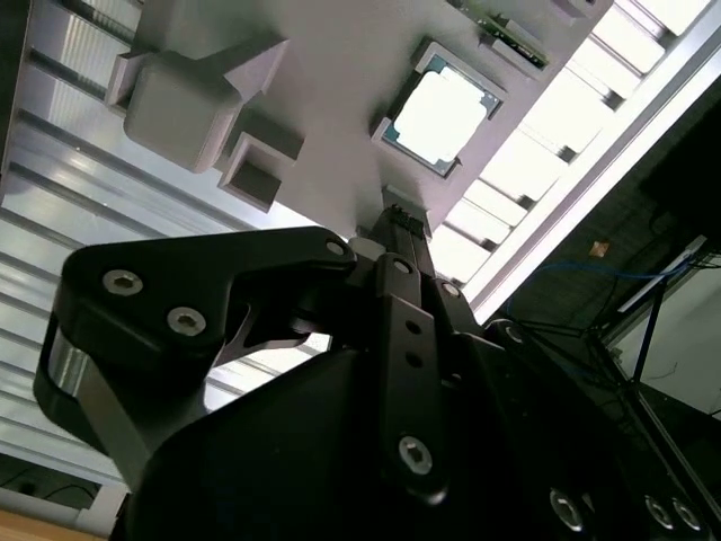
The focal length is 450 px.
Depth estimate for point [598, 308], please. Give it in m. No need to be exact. about 1.28 meters
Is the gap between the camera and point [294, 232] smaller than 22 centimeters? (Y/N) Y
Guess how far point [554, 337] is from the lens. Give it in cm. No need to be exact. about 134 centimeters
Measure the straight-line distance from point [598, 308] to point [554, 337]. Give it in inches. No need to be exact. about 6 inches
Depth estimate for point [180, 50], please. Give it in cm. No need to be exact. about 25 centimeters
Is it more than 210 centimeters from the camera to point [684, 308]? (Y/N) N
